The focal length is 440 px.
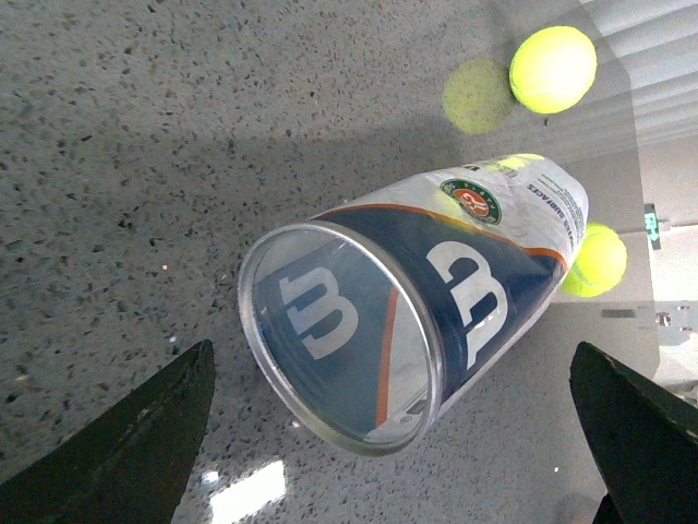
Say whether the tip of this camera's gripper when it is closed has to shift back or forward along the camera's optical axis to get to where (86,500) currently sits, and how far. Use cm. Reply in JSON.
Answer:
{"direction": "back", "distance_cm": 4.3}

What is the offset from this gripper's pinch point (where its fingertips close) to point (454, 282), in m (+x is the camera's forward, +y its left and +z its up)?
(0.020, -0.021, 0.017)

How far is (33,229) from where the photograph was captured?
107mm

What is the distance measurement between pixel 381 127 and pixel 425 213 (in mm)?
101

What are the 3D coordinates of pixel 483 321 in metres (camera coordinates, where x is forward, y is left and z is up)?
(0.127, -0.039, -0.015)

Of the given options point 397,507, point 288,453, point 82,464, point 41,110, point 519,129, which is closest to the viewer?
point 82,464

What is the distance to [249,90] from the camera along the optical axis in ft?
0.534

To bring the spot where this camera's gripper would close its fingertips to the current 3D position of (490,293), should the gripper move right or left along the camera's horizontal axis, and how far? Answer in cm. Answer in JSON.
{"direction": "right", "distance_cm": 3.4}

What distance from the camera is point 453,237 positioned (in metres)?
0.137

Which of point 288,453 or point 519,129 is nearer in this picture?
point 288,453

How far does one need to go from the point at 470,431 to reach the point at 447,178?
0.168m

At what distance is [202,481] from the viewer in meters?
0.134

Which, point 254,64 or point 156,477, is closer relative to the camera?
point 156,477

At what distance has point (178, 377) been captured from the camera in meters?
0.085

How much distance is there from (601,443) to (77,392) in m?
0.124

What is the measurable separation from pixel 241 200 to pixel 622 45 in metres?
0.908

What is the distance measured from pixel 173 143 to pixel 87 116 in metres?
0.025

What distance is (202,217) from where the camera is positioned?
14.3 centimetres

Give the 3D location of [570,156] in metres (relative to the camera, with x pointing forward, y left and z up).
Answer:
(0.521, -0.268, 0.135)

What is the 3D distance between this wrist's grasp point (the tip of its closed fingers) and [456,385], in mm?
28

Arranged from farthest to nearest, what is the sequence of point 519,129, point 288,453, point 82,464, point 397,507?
point 519,129 > point 397,507 > point 288,453 > point 82,464

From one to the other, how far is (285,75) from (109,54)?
0.070 meters

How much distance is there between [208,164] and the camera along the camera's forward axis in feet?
0.481

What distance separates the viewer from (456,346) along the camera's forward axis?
0.114m

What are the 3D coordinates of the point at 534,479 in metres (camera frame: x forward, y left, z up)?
(0.348, -0.150, -0.170)

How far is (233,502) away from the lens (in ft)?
0.466

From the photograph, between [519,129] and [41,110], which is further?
[519,129]
